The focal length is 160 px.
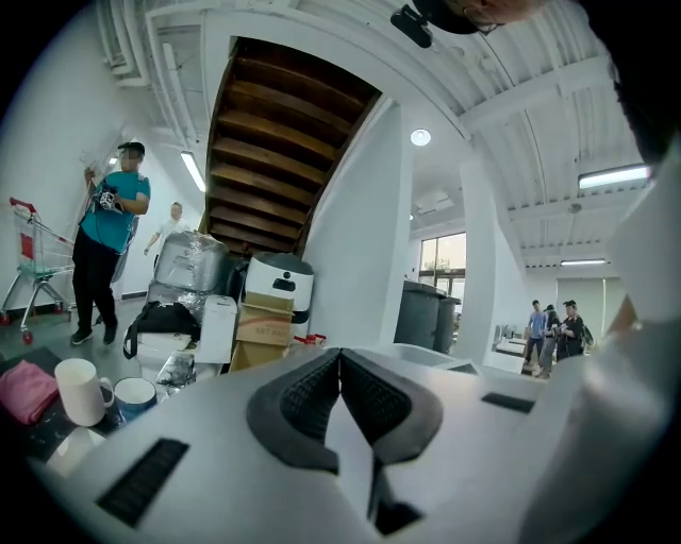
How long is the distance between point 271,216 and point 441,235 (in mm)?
7072

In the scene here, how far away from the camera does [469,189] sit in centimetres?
113.2

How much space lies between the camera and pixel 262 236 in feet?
6.773

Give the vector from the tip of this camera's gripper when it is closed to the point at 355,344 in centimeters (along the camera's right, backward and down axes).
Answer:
(7.7, -66.0, 32.6)

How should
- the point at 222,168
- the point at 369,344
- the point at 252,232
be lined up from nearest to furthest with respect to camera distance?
the point at 369,344 → the point at 222,168 → the point at 252,232

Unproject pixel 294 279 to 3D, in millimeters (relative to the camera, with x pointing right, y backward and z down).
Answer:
(-335, -1167, 71)

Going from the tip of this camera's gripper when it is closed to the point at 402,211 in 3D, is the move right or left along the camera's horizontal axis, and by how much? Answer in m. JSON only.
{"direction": "right", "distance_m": 0.307}

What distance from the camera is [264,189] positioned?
149.7 cm

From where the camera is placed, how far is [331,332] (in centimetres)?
102.0

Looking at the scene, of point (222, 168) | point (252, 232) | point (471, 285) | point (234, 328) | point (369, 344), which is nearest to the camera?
point (369, 344)

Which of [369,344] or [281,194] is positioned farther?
[281,194]

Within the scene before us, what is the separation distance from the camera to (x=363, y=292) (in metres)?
0.825

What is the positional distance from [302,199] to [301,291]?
1.082 m

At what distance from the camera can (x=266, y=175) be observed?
147.8 centimetres

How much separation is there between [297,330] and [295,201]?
1356mm

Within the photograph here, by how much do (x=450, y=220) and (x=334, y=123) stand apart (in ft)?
22.922

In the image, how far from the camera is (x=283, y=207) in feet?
5.830

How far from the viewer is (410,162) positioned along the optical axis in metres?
0.803

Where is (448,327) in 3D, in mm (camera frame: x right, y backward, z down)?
(1020, -1280, 537)

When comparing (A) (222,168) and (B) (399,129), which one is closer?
(B) (399,129)

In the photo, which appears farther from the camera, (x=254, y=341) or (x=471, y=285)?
(x=471, y=285)

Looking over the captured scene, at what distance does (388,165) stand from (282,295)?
1.137 m

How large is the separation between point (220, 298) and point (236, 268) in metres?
1.004

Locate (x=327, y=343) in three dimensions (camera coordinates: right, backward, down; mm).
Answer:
(-80, -1008, 489)

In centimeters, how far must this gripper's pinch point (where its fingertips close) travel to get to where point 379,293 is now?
63.1

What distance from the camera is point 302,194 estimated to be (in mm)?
1671

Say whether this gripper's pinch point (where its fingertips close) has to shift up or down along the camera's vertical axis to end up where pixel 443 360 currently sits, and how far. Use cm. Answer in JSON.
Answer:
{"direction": "down", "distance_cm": 13.1}
